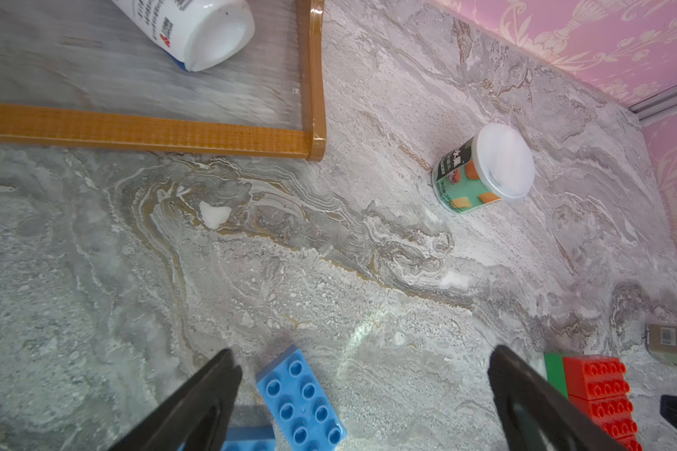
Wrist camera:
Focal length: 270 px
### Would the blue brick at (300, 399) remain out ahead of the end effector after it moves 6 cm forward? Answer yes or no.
No

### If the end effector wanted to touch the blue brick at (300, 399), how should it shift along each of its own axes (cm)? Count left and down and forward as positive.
[+4.2, +9.6, +4.1]

